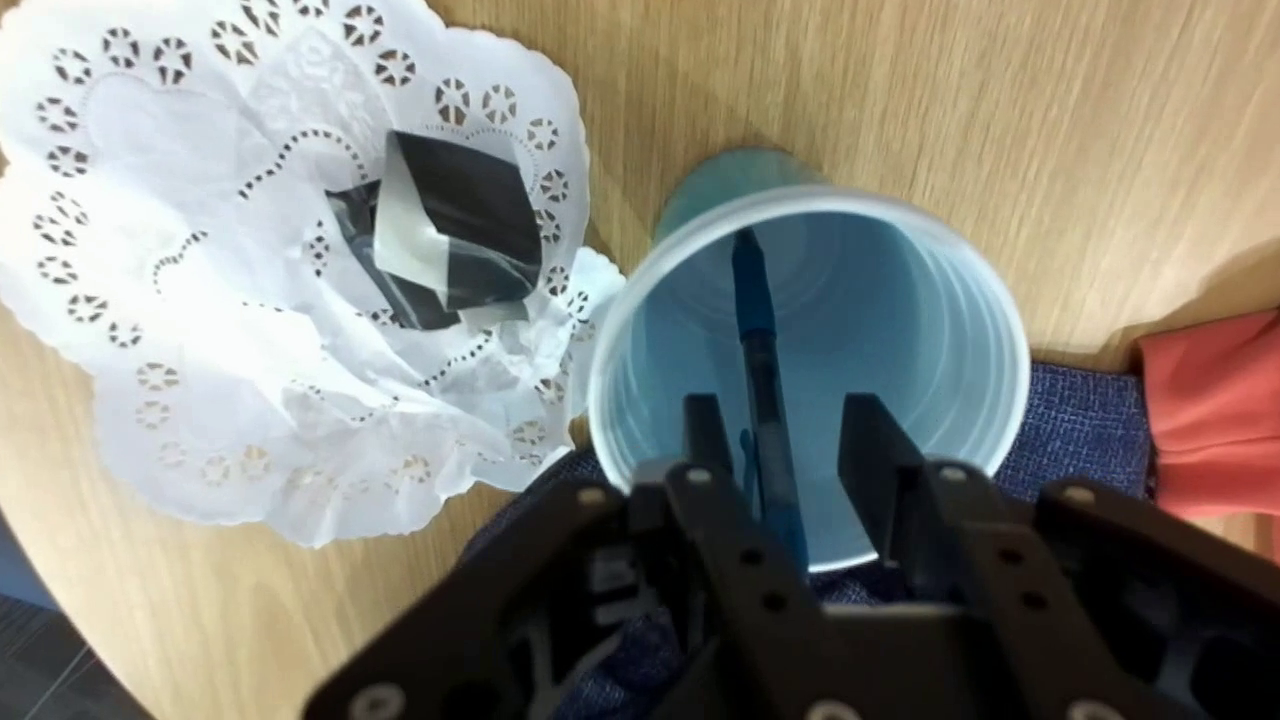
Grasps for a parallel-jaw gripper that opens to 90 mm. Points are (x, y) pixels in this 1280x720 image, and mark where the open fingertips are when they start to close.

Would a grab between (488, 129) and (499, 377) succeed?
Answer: No

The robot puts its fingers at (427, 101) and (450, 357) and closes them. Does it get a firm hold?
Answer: Yes

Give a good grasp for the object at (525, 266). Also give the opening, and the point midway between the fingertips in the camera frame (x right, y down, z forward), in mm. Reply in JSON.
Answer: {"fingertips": [[333, 234], [598, 246]], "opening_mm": 88, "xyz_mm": [-60, -42, 250]}

